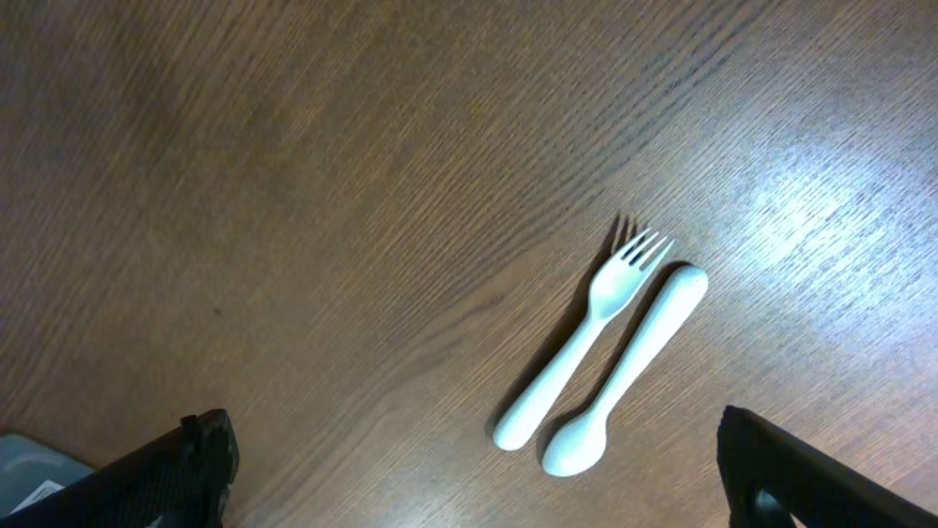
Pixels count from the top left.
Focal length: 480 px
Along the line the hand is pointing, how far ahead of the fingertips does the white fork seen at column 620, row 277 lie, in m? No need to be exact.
Looking down the gripper's axis, the fingertips are behind the white fork seen at column 620, row 277 by 0.16 meters.
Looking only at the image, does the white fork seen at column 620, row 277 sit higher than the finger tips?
Yes.
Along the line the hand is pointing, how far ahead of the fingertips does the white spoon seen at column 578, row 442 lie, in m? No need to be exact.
Looking down the gripper's axis, the fingertips are behind the white spoon seen at column 578, row 442 by 0.15 meters.
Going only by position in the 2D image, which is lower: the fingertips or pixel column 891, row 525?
Pixel column 891, row 525 is lower in the 2D image.
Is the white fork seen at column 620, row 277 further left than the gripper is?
no
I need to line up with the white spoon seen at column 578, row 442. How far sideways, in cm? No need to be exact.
In the left-right direction, the white spoon seen at column 578, row 442 is displaced from the claw by 7 centimeters to the right.
